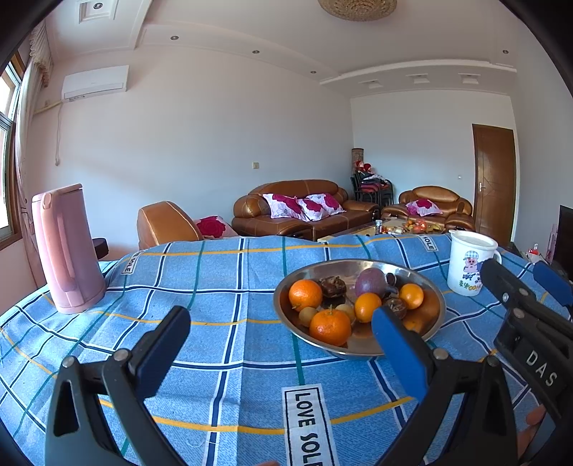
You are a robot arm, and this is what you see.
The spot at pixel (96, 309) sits 0.28 m from the camera.
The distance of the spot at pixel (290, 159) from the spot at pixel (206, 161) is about 1.36 m.
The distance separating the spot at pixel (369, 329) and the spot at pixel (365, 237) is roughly 0.22 m.
